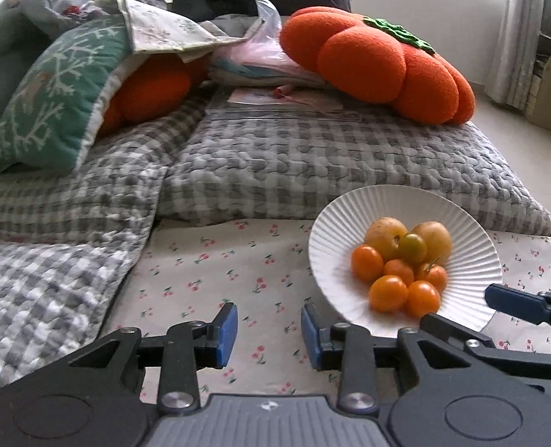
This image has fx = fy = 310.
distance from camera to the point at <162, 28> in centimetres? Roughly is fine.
43 centimetres
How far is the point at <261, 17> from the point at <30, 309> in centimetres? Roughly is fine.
63 centimetres
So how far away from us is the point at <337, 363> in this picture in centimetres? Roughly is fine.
10 centimetres
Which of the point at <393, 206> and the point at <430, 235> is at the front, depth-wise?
the point at <430, 235>
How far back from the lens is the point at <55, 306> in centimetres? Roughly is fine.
25 centimetres
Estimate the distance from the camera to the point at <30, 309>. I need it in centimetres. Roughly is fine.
23 centimetres
